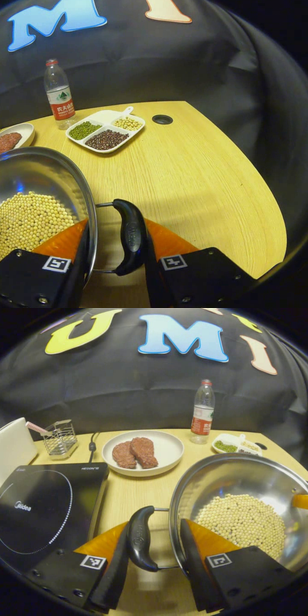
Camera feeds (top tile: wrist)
depth of the wood table at (x=193, y=176)
It's 0.230 m away.
Give me the depth of the point at (x=57, y=227).
About 0.137 m.
distance the point at (x=199, y=79) and the wood table at (x=193, y=176)
It comes to 0.430 m.
So how far away from us is the point at (x=132, y=153) in this picture?
Approximately 0.267 m.
Which is more close to camera, the point at (x=166, y=99) or the point at (x=38, y=169)?
Going with the point at (x=38, y=169).
